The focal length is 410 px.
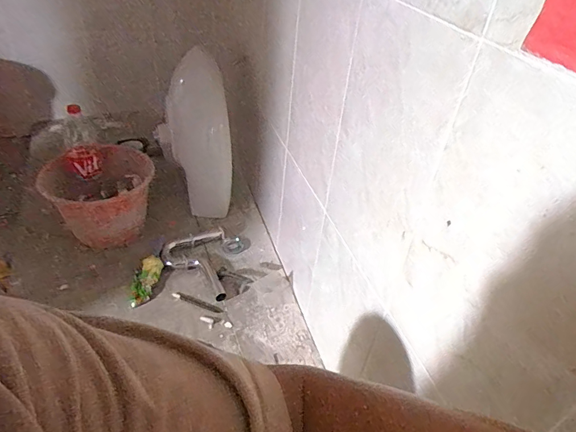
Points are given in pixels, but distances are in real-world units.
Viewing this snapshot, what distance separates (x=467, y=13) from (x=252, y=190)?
974mm

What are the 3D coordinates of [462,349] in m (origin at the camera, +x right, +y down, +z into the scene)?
(0.203, 0.156, 0.482)

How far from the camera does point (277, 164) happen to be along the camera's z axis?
1270mm

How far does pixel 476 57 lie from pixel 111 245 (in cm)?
103.8

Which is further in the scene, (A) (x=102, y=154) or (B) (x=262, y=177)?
(B) (x=262, y=177)

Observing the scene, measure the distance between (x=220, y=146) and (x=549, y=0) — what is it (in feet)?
3.395

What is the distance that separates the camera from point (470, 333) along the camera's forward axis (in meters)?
0.469

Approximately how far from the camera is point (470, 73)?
0.409m

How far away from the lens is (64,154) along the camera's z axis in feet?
3.602

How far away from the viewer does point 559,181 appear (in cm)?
33.5

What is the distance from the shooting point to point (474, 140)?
419 mm

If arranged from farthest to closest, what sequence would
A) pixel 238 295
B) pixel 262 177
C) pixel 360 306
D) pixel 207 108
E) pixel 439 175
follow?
pixel 262 177, pixel 207 108, pixel 238 295, pixel 360 306, pixel 439 175

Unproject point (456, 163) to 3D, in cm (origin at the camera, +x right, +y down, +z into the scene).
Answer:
(18.1, -5.7, 44.5)

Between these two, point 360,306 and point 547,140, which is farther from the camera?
point 360,306

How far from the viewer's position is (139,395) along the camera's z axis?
20.7 cm

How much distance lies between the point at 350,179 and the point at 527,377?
392 millimetres

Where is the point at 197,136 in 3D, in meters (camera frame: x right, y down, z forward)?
(-0.276, -0.242, 1.261)

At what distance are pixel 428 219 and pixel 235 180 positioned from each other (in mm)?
870

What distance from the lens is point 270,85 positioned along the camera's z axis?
1107mm

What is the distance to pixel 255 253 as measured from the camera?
1189 mm

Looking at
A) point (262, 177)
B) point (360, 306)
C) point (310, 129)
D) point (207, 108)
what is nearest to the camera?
point (360, 306)

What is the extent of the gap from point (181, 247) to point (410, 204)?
79.0 cm

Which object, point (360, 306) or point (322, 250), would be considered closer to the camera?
point (360, 306)
